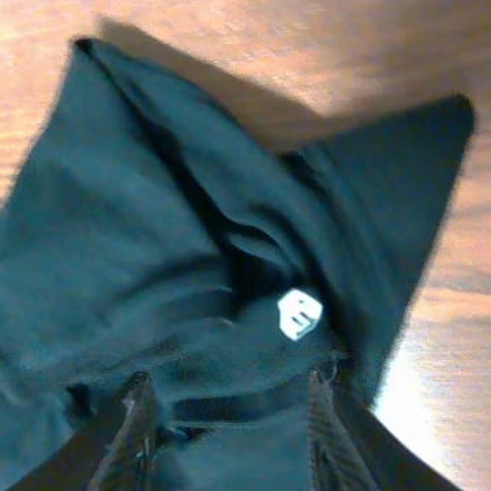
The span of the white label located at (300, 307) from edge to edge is 21 millimetres.
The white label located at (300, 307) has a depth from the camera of 193 millimetres.
